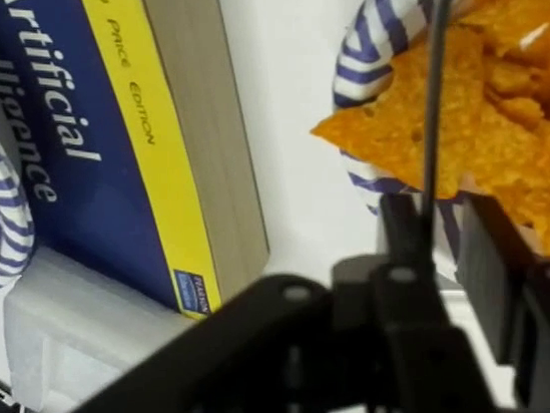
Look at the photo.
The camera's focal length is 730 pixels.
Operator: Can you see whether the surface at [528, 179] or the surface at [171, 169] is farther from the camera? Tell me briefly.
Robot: The surface at [171, 169] is more distant.
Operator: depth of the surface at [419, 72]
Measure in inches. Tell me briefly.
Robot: The depth is 9.2 inches.
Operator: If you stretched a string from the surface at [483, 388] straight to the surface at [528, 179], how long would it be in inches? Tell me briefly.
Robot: It's about 6.5 inches.
